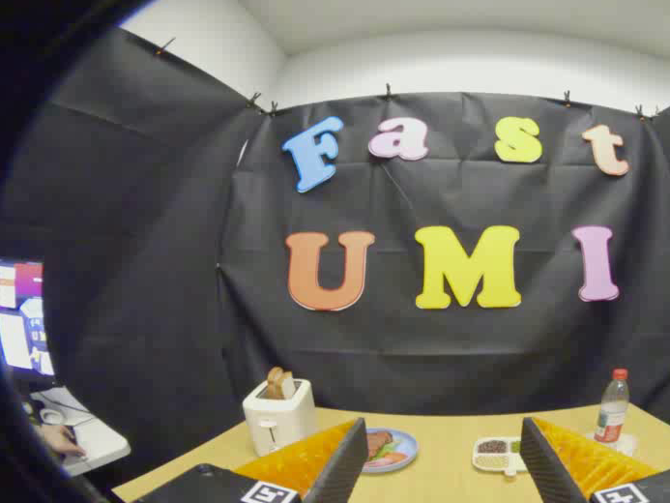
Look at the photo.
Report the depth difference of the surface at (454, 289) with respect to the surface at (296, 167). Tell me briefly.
Depth difference is -27.5 cm.
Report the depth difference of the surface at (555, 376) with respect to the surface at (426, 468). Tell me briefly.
Depth difference is 29.3 cm.
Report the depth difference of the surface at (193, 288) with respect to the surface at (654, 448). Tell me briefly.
Depth difference is 78.0 cm.
